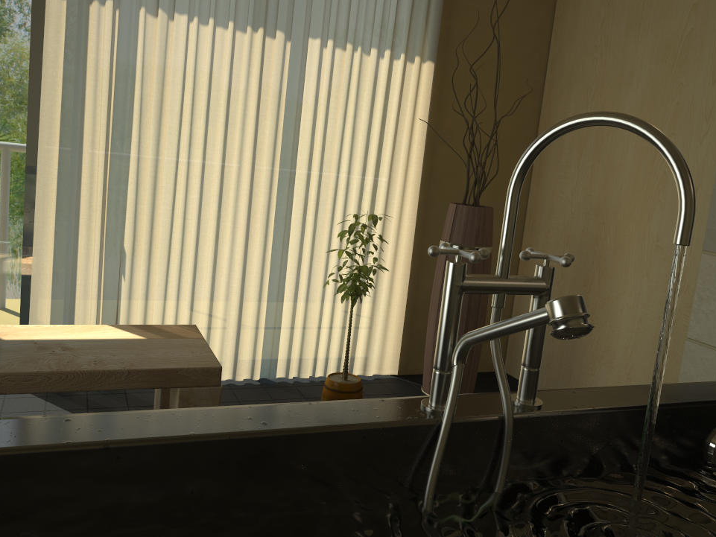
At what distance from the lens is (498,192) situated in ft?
11.7

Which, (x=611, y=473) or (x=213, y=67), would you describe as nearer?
(x=611, y=473)

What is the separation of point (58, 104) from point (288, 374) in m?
1.58

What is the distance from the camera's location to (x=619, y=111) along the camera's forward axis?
10.0 feet

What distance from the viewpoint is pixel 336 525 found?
869 mm

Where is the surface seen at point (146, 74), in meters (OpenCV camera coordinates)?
(-0.88, -0.81, 2.72)

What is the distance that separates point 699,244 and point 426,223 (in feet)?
4.22

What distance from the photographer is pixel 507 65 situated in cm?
344

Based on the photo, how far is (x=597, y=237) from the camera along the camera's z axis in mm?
3164

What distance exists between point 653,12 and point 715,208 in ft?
3.74

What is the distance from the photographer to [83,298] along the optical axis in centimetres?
280

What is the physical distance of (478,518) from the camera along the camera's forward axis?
3.06 ft

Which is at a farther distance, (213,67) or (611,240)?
(611,240)

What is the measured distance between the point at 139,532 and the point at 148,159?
7.34ft

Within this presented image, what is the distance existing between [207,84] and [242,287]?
92 centimetres

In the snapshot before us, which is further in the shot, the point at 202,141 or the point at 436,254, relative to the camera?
the point at 202,141

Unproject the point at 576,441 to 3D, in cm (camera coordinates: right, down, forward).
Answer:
(35, 28, 107)

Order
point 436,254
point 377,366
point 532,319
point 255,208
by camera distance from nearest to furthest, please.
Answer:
point 532,319 → point 436,254 → point 255,208 → point 377,366

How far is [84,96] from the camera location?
264 centimetres

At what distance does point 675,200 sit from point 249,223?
184cm

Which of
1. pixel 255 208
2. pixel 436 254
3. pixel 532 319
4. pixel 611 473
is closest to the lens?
pixel 532 319

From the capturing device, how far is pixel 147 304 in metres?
2.91

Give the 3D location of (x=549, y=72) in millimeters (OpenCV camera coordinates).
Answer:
(1025, -1049, 3515)
